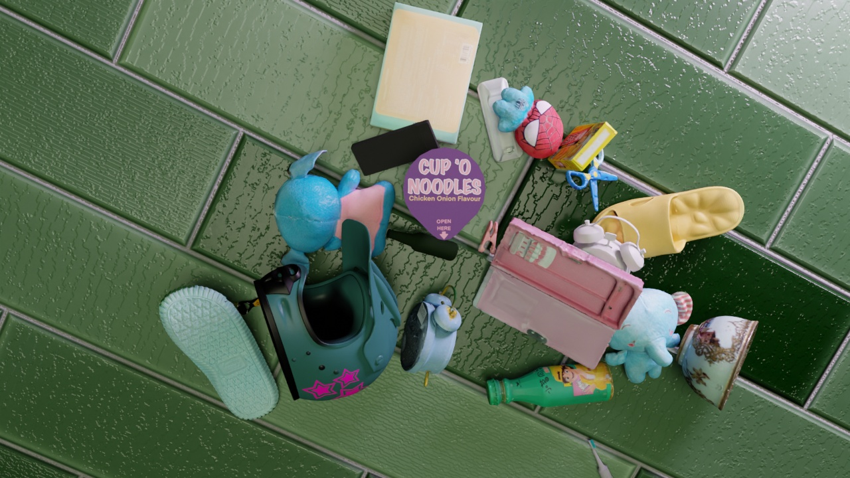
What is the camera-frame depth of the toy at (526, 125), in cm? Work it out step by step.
Edges: (500, 93), (560, 144)
Real size parallel to the image plane ≈ 12.6 cm
Size in the image = √((560 - 500)² + (144 - 93)²) = 79 px
Focal length ≈ 610 px
Distance from the camera = focal length · real size / size in the image = 610 · 12.6 / 79 = 97.3 cm
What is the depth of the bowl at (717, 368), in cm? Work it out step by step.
Edges: (756, 321), (717, 408)
Real size parallel to the image plane ≈ 16.1 cm
Size in the image = √((756 - 717)² + (408 - 321)²) = 95 px
Distance from the camera = focal length · real size / size in the image = 610 · 16.1 / 95 = 103.4 cm
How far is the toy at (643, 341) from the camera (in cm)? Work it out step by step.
Edges: (686, 292), (629, 380)
Real size parallel to the image plane ≈ 17.6 cm
Size in the image = √((686 - 629)² + (380 - 292)²) = 105 px
Distance from the camera = focal length · real size / size in the image = 610 · 17.6 / 105 = 102.2 cm
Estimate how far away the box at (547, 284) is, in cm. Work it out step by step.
Edges: (491, 261), (621, 325)
Real size parallel to the image plane ≈ 23.9 cm
Size in the image = √((621 - 491)² + (325 - 261)²) = 145 px
Distance from the camera = focal length · real size / size in the image = 610 · 23.9 / 145 = 100.5 cm
